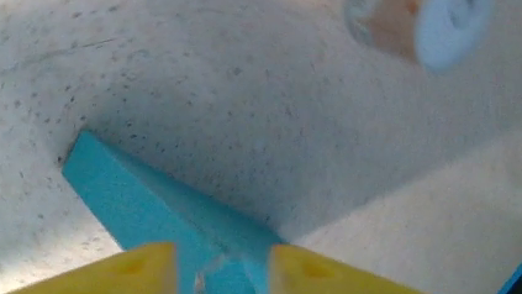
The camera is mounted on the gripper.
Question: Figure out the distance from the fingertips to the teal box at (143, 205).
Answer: Around 13.1 centimeters to the teal box at (143, 205).

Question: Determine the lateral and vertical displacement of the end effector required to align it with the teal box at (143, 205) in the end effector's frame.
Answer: Shift 3.6 centimeters to the left and 7.2 centimeters down.

